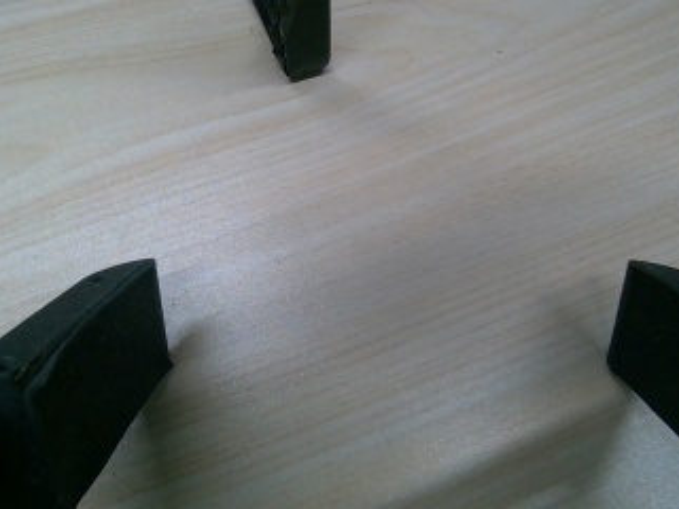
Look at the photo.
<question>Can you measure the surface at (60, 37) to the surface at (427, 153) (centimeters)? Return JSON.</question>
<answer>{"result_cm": 11.9}</answer>
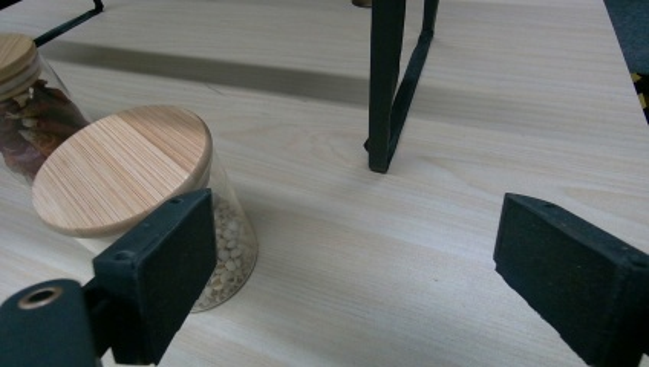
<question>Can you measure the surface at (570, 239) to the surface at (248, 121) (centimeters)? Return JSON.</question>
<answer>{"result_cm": 24.3}</answer>
